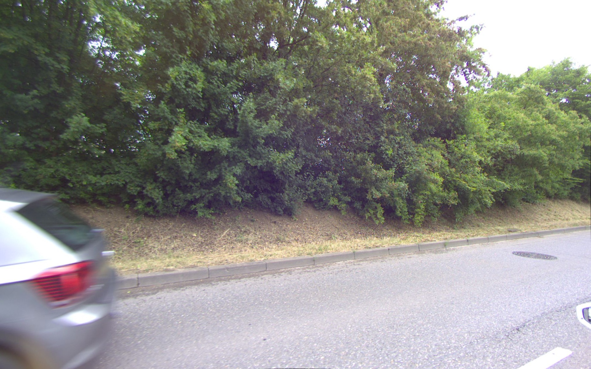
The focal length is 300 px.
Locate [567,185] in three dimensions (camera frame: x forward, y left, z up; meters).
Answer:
(19.13, -17.02, 0.10)

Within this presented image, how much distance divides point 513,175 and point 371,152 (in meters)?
6.99

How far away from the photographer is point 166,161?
20.8 ft

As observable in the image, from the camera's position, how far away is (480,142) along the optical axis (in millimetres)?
11401

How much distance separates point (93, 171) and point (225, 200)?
2934mm

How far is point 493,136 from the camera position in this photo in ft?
39.2

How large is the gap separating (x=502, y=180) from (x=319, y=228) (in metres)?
8.12

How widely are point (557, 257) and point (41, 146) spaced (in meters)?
11.5

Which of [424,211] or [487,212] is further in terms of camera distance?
[487,212]

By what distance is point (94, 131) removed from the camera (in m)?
6.05

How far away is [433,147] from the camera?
11.0 metres

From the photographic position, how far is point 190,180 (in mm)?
6722

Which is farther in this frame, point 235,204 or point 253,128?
point 235,204

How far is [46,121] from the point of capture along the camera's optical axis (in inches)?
241

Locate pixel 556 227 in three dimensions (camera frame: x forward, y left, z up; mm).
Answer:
(11237, -9591, -1436)

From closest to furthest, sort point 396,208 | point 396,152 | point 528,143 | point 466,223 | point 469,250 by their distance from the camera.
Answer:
1. point 469,250
2. point 396,208
3. point 396,152
4. point 466,223
5. point 528,143

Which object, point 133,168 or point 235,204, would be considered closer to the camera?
point 133,168

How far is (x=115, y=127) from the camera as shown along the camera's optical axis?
252 inches

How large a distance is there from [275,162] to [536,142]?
12.1m

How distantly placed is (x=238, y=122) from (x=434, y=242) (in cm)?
561

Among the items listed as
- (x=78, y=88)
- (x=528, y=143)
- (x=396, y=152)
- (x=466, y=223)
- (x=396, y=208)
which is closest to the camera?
(x=78, y=88)

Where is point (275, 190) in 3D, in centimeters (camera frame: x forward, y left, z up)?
(863, 62, -11)

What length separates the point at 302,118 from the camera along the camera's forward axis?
23.8 ft
